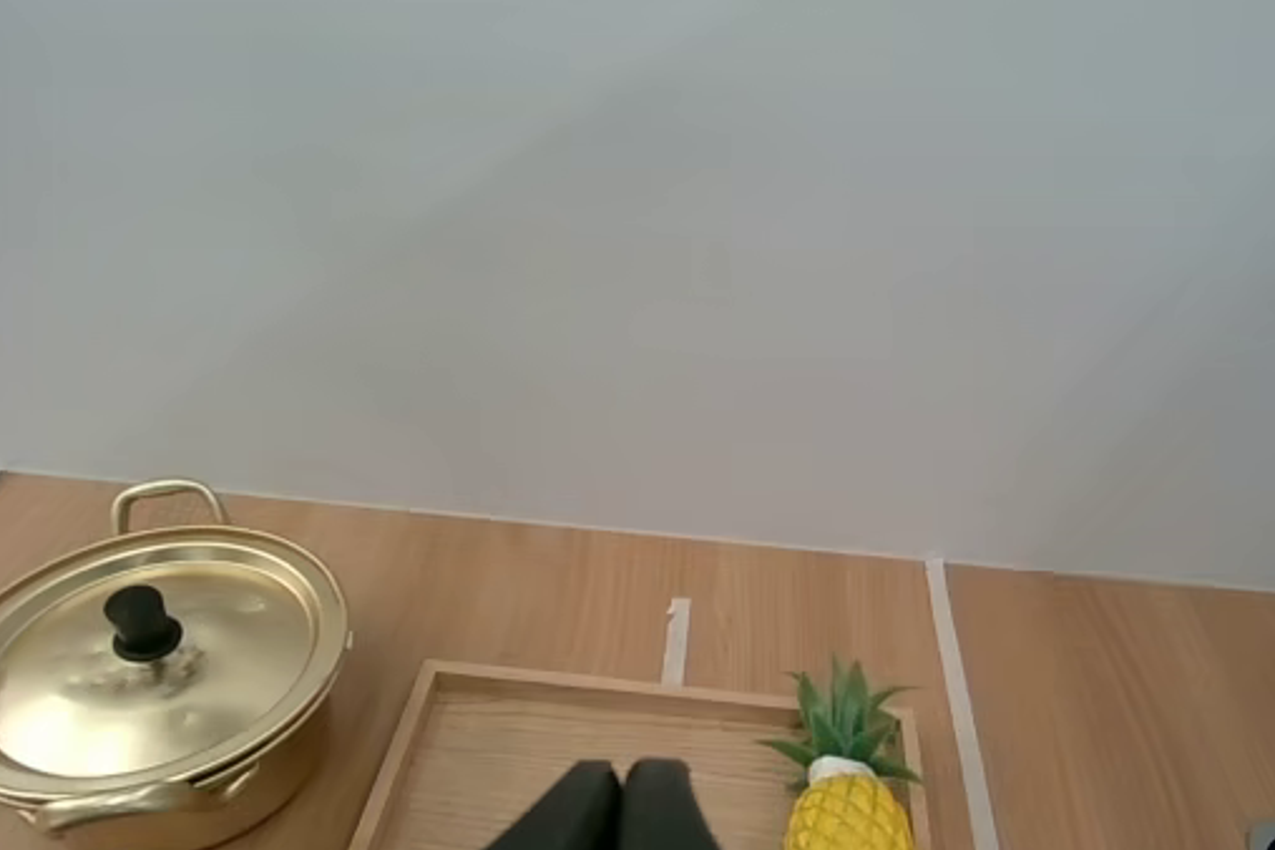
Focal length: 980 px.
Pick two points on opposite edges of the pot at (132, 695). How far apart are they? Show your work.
Actual span ≈ 16.7 cm
Edges: (8, 587), (306, 775)
Span in the image = √((306 - 8)² + (775 - 587)²) = 352 px
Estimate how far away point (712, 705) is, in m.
0.51
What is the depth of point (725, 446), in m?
0.60
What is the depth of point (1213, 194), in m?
0.49
